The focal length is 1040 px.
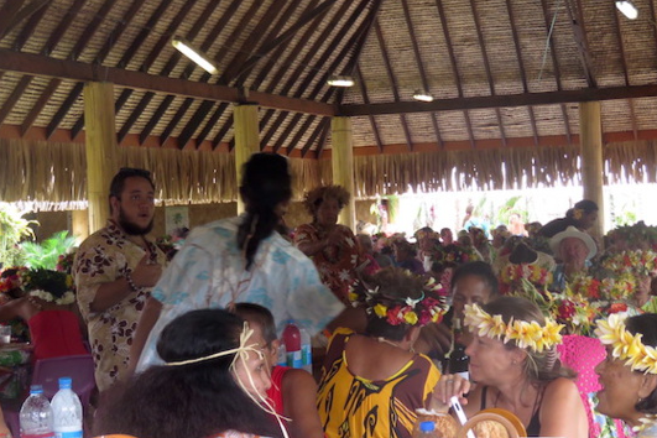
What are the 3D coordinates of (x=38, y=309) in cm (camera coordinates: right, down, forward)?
(-197, 62, 720)

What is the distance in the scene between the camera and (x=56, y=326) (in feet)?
21.5

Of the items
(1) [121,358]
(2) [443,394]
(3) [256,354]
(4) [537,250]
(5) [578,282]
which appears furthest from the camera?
(4) [537,250]

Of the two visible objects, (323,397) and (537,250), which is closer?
(323,397)

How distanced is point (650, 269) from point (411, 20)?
9.74 meters

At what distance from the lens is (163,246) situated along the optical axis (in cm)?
524

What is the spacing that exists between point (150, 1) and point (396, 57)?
573 centimetres

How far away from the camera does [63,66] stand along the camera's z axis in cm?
1059

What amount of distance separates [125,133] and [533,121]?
284 inches

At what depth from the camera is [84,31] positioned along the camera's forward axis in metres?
11.0

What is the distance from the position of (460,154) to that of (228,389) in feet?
53.3

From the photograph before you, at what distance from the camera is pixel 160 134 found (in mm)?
15561

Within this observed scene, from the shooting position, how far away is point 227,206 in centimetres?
1901

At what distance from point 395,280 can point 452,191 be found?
14054 mm

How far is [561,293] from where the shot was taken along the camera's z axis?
21.8ft

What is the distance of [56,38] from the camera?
10.7 m

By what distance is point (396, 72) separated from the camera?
16673mm

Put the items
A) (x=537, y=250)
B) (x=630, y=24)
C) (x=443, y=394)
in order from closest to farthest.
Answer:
(x=443, y=394) < (x=537, y=250) < (x=630, y=24)

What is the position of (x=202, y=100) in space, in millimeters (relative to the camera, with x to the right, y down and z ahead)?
(-1885, -1768, 15746)

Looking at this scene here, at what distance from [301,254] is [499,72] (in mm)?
12708

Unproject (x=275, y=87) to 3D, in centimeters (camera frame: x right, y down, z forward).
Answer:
(-76, -188, 1496)

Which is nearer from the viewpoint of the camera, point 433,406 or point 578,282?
point 433,406

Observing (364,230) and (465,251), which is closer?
(465,251)
